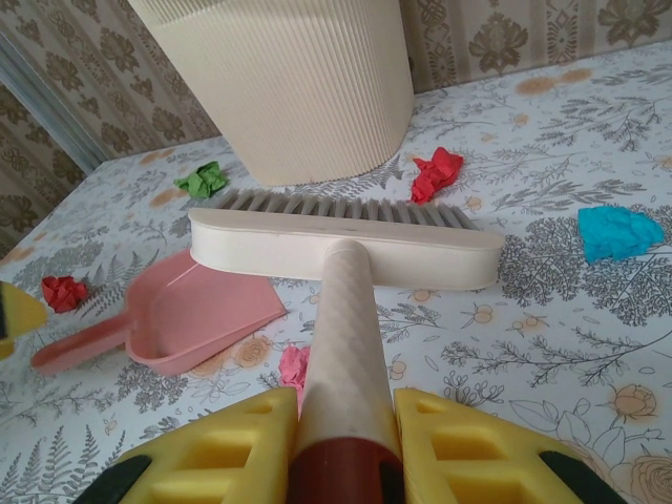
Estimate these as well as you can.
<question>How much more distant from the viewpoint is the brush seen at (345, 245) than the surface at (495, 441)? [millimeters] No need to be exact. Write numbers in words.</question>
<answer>one hundred six millimetres</answer>
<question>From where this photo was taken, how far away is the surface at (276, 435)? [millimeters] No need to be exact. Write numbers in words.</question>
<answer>seventy-two millimetres</answer>
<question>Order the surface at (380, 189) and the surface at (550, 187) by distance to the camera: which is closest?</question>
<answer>the surface at (550, 187)</answer>
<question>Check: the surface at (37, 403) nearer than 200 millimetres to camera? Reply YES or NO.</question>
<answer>NO</answer>
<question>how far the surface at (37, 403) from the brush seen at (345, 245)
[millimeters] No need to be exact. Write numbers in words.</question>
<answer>three hundred sixty-nine millimetres</answer>
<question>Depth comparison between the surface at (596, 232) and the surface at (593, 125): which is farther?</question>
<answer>the surface at (593, 125)</answer>
